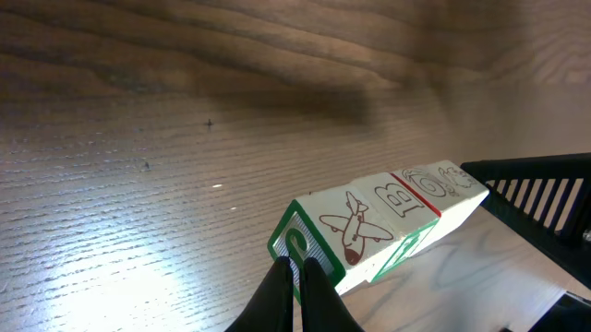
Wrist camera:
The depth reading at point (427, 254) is 31.3cm.
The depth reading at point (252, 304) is 6.4cm.
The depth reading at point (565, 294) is 69.4cm.
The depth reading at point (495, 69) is 32.6cm.
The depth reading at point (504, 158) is 37.7cm.
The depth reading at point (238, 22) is 16.3cm.
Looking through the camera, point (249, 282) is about 19.6cm away.
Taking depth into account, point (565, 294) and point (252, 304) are 93.5cm apart.
